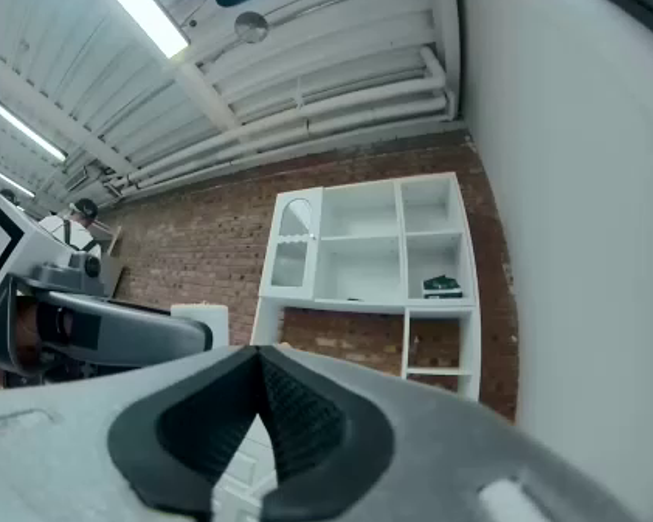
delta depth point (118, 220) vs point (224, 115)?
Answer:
0.88 metres.
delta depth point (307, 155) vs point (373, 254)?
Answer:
0.61 metres.
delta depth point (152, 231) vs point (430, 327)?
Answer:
1.00 metres.
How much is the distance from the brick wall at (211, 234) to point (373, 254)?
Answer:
1.47 metres.
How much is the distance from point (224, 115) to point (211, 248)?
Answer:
1.33 metres.
